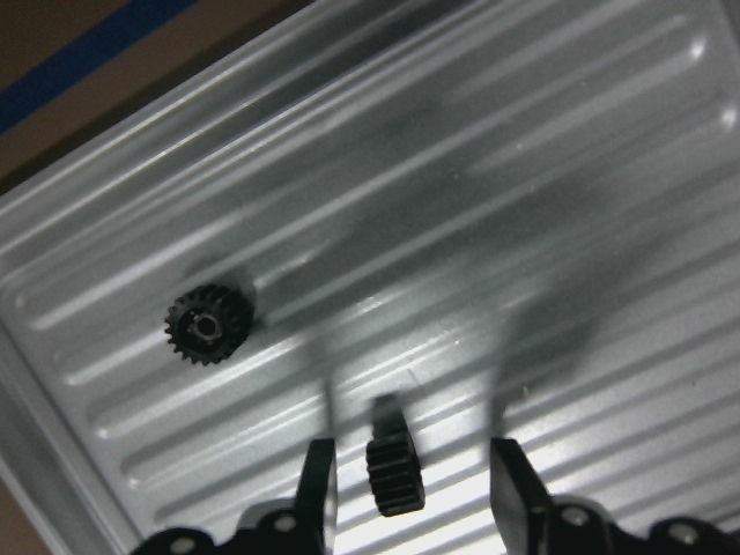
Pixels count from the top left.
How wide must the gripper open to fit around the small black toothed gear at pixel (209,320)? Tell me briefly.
The small black toothed gear at pixel (209,320): about 2.1 cm.
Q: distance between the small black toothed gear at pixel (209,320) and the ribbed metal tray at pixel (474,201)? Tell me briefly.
Looks like 8.1 cm.
